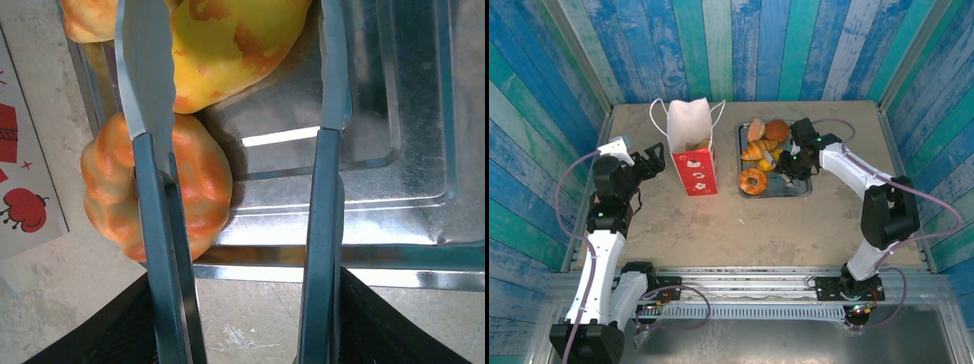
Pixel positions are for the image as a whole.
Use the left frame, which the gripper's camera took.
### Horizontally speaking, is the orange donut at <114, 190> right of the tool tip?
no

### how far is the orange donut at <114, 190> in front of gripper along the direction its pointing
Close to 0.096 metres.

